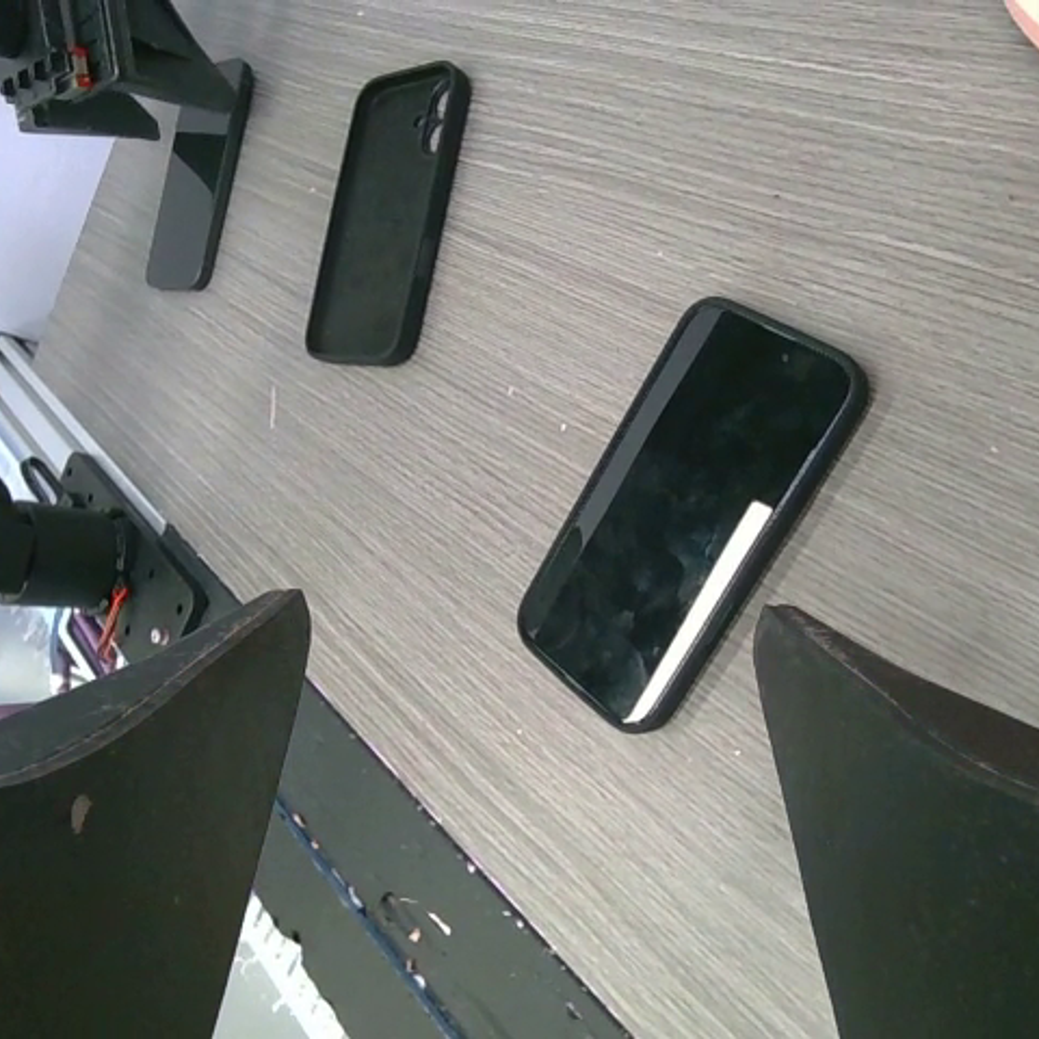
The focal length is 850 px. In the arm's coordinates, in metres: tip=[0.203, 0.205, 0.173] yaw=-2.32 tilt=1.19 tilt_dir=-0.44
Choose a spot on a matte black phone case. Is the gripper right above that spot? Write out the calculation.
Matte black phone case: pixel (801, 492)
Spot straight below the gripper: (823, 659)
Gap right in the picture ≈ 0.000 m
Gap up in the picture ≈ 0.053 m
Picture right, in the arm's axes = (cos(yaw), sin(yaw)) = (cos(-2.32), sin(-2.32)) = (-0.681, -0.732)
Picture up, in the arm's axes = (-sin(yaw), cos(yaw)) = (0.732, -0.681)
Move = gap right · picture right + gap up · picture up = 0.000 · (-0.681, -0.732) + 0.053 · (0.732, -0.681) = (0.039, -0.036) m
Goal = tip + move = (0.203, 0.205) + (0.039, -0.036) = (0.242, 0.169) m
Distance to move = √(0.039² + (-0.036)²) = 0.053 m
Lined up (within 0.02 m)? 0.053 ≥ 0.02, so no
